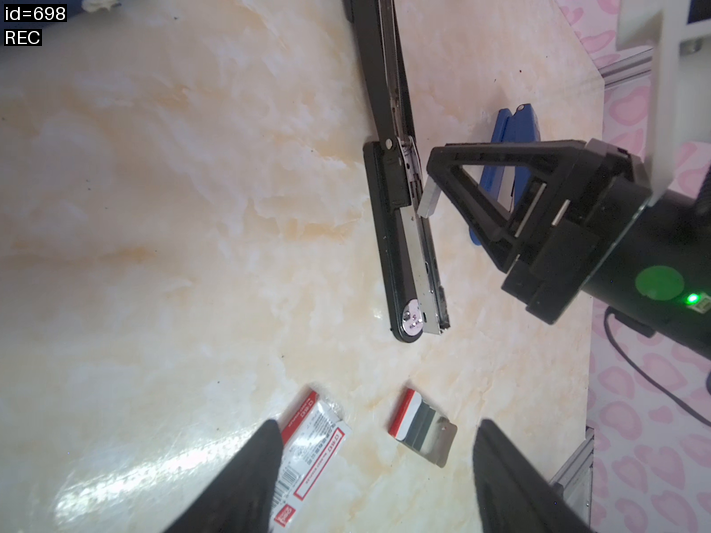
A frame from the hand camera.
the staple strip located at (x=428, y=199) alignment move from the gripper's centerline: Right: 4 centimetres, up: 3 centimetres
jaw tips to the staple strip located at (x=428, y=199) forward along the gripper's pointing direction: 14 centimetres
